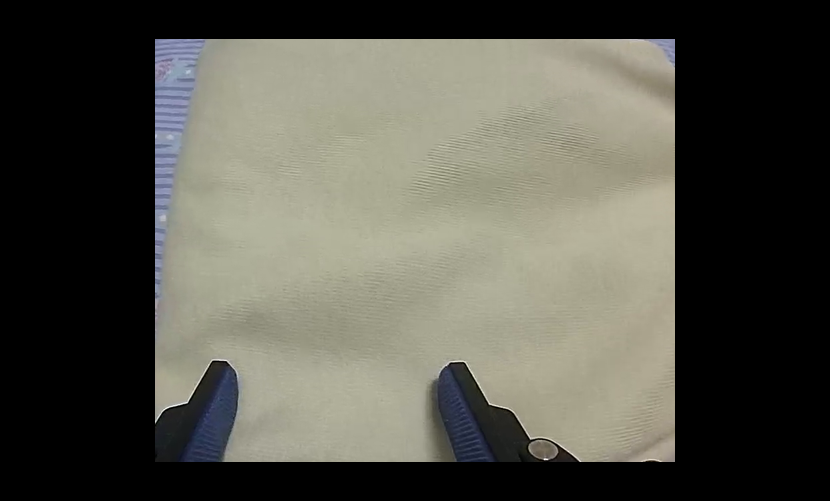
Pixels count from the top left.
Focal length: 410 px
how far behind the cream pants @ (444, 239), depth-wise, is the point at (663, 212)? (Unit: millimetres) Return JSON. {"result_mm": 27}
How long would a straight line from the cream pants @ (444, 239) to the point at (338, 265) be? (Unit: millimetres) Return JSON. {"result_mm": 35}
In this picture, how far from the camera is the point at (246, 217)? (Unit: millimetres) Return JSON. {"result_mm": 126}
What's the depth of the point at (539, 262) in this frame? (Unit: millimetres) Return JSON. {"result_mm": 139}
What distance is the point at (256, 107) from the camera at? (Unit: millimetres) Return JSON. {"result_mm": 139}
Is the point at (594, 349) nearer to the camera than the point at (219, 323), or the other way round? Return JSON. {"result": "point at (219, 323)"}
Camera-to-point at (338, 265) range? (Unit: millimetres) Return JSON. {"result_mm": 123}
